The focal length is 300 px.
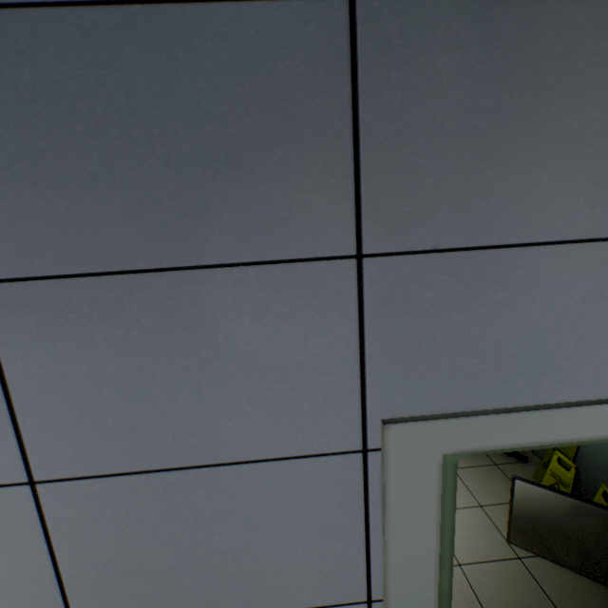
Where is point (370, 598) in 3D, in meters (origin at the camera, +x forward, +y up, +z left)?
(0.87, -0.84, -0.19)

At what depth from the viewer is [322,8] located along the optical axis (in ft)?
1.89

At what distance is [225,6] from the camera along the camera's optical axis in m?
0.57

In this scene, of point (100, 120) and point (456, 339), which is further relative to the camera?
point (456, 339)

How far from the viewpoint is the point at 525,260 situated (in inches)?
27.5

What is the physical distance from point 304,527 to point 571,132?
1126 millimetres

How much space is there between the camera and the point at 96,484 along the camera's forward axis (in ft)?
2.45

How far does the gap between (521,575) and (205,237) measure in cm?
340

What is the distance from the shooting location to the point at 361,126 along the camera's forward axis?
621 millimetres

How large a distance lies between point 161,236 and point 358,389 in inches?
22.2

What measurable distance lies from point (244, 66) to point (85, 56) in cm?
30

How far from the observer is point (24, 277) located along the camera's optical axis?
0.64 m

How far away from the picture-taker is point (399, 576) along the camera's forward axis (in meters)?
0.83

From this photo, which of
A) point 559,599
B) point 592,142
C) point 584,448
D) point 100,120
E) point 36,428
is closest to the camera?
point 100,120

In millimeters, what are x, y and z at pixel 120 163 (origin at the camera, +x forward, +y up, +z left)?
(609, 281, 368)

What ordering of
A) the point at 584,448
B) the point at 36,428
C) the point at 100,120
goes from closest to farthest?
the point at 100,120
the point at 36,428
the point at 584,448

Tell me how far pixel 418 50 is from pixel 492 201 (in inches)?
13.4

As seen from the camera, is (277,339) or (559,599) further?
(559,599)

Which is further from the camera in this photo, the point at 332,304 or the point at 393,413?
the point at 393,413

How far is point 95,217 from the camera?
2.05 ft

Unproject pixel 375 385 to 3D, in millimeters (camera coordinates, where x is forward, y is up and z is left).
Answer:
(737, -197, -174)

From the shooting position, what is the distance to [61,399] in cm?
70

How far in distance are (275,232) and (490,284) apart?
1.67 ft
